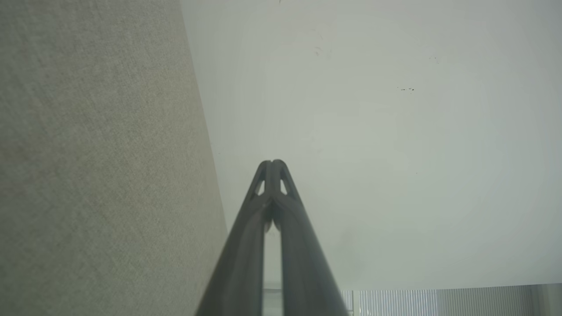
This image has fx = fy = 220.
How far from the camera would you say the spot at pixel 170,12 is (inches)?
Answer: 10.1 inches
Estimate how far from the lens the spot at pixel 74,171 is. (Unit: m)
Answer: 0.142 metres
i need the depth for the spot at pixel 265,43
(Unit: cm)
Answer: 51.0 centimetres
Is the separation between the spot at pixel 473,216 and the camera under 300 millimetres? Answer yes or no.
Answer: No
